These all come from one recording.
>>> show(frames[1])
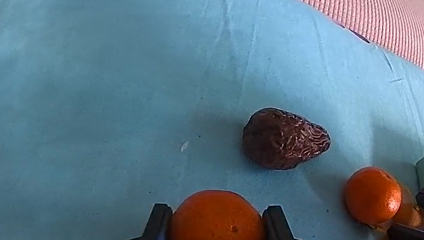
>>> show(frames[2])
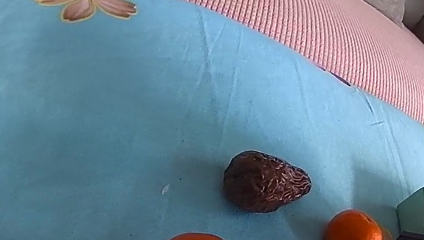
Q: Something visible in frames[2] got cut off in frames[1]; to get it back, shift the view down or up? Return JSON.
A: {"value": "up"}
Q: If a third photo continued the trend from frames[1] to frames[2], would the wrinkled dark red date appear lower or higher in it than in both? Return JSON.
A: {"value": "lower"}
